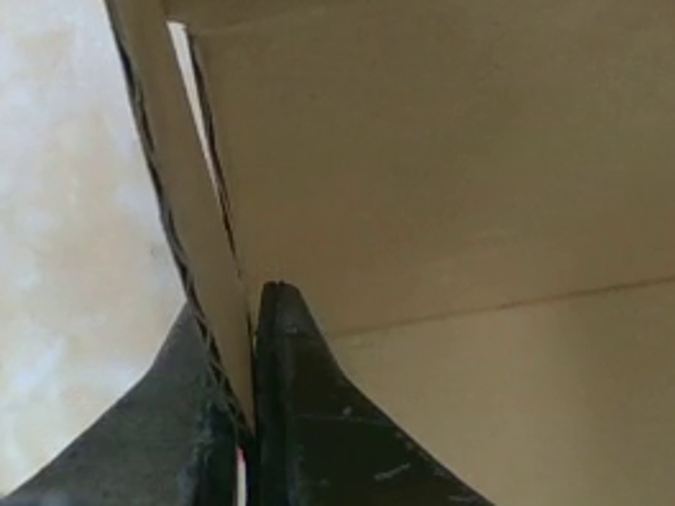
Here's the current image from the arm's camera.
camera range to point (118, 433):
9.4 cm
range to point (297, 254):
26.2 cm
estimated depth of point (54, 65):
37.8 cm
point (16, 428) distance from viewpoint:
35.3 cm
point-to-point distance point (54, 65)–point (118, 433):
30.7 cm
